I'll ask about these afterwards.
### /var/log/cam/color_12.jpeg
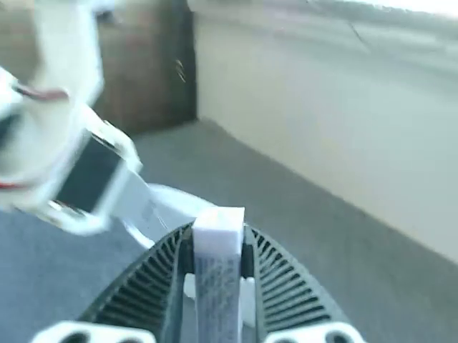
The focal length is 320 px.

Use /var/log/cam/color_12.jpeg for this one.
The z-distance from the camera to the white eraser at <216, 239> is 11 cm.
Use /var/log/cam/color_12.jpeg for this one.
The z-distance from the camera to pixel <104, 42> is 60 cm.
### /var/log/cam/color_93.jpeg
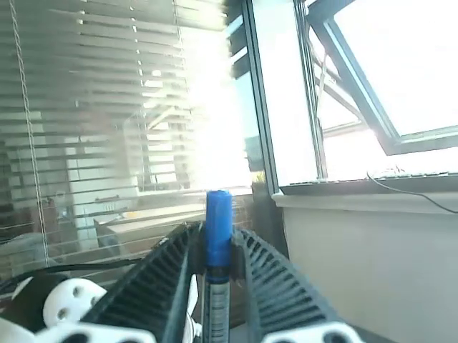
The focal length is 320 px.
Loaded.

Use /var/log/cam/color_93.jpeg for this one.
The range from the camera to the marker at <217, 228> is 12 cm.
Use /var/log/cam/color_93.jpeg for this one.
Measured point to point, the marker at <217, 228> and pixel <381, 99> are 87 cm apart.
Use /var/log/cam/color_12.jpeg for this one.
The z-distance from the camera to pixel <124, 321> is 8 cm.
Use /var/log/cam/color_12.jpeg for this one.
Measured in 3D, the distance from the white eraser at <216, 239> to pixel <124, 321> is 4 cm.
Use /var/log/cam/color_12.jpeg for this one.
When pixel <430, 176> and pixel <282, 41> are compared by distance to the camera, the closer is pixel <430, 176>.
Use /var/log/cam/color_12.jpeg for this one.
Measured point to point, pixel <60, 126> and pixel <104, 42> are 53 cm apart.
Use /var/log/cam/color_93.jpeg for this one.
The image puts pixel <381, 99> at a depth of 87 cm.
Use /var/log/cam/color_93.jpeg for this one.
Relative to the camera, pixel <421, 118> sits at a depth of 81 cm.
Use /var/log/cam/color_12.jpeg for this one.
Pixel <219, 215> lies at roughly 12 cm from the camera.
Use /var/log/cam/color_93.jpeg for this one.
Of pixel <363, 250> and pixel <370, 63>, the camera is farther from pixel <370, 63>.
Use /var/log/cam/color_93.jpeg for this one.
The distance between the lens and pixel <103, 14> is 62 cm.
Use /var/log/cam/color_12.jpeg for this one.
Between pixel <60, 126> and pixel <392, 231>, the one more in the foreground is pixel <60, 126>.
